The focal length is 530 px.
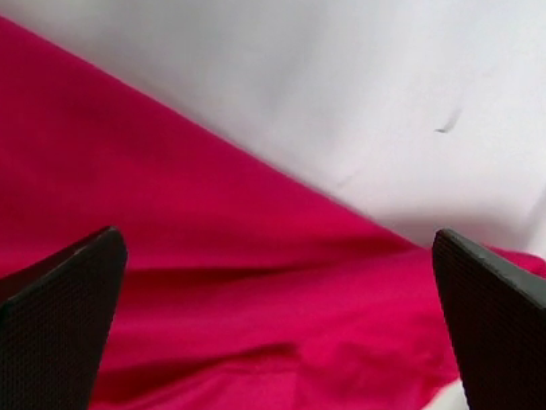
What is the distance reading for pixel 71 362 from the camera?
0.377 feet

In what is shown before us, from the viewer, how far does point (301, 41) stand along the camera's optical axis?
181 mm

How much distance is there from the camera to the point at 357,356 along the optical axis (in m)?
0.260

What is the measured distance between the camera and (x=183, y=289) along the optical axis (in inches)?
7.69

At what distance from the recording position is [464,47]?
0.710 ft

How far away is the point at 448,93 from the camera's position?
22.3cm

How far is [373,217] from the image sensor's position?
0.771 ft

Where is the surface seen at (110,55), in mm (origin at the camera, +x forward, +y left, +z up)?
(154, 48, 44)

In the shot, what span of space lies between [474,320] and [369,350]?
0.502 feet

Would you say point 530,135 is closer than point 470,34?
No

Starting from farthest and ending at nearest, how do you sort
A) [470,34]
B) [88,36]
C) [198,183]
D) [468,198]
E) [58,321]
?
[468,198]
[470,34]
[198,183]
[88,36]
[58,321]

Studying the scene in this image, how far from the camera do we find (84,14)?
14.6 cm

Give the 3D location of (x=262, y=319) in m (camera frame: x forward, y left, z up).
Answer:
(0.216, 0.004, -0.046)

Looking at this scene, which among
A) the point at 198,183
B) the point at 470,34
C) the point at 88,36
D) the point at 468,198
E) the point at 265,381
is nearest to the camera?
the point at 88,36

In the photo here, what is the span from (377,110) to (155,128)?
3.59 inches

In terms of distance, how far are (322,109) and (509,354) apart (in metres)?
0.121

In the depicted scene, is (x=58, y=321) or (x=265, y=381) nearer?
(x=58, y=321)

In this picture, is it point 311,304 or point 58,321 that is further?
point 311,304

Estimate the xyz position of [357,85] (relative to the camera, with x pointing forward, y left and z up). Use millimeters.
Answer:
(199, -32, 46)

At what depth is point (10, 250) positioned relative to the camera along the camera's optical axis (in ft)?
0.535

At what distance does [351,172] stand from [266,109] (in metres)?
0.051

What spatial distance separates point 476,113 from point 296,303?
11.8cm

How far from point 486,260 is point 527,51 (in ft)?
0.539
